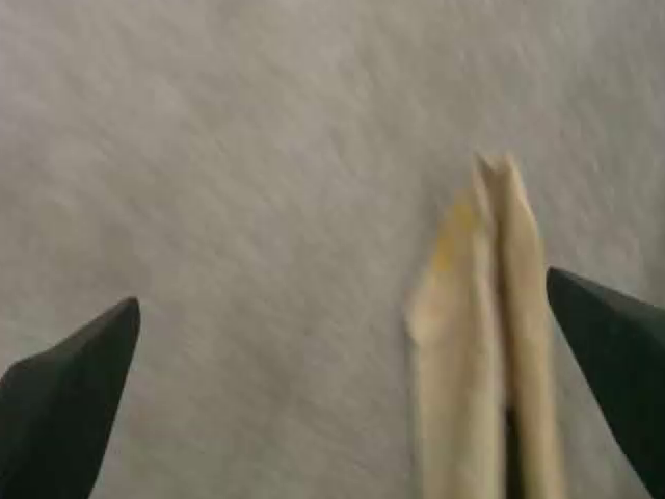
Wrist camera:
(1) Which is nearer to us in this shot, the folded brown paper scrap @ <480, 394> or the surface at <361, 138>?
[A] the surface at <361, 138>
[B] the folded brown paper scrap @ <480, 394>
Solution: B
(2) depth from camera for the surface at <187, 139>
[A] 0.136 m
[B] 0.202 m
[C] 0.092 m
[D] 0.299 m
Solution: D
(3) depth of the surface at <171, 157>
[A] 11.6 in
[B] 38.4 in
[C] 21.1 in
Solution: A
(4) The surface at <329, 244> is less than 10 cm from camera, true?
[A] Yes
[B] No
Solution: B
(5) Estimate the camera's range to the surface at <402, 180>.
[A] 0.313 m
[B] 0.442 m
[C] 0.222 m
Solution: A
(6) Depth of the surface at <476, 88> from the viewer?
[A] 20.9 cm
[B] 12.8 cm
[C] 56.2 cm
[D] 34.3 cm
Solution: D
